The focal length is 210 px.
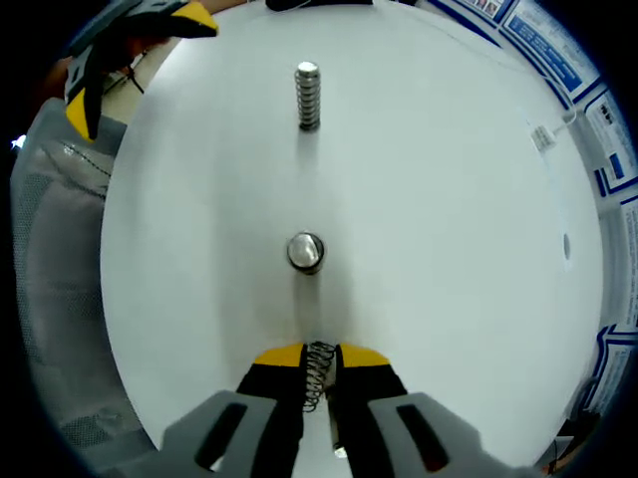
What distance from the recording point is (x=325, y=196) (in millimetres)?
133

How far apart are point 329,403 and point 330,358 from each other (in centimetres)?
3.6

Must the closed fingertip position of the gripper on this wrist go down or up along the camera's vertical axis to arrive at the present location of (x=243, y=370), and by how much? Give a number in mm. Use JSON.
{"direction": "down", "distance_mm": 22}

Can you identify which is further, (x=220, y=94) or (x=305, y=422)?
(x=220, y=94)

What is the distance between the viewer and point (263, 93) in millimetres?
145

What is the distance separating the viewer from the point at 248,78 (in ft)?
0.485

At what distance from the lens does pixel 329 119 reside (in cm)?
14.2

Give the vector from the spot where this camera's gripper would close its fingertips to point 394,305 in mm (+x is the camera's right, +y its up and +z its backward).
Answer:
(42, 24, 0)

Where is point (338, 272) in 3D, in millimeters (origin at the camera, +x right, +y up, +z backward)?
(9, -16, -127)

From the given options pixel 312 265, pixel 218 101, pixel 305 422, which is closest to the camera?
pixel 312 265

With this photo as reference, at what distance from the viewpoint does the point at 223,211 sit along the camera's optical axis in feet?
0.422

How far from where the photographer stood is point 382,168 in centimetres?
13.8

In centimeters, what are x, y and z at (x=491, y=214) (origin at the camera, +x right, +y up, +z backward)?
(14.9, 2.8, -13.9)

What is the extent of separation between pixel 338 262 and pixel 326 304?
1.05 inches

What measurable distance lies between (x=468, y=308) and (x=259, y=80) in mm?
270

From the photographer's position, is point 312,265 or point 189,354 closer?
point 312,265

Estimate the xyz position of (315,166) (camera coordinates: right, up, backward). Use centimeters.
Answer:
(-0.5, 5.4, -13.6)

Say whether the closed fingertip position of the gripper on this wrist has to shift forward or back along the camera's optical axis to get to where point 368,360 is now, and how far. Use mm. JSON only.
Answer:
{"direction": "back", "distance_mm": 42}

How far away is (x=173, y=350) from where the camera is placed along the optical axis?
0.371ft

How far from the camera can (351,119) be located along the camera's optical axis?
5.63 inches

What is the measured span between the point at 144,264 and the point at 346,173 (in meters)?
0.170

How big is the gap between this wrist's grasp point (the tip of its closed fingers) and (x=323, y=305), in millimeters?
26

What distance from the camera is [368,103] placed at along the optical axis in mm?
147

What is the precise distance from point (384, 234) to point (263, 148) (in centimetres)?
10.4

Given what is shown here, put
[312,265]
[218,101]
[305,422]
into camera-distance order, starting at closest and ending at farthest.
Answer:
[312,265], [305,422], [218,101]

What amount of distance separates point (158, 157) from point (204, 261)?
114 millimetres
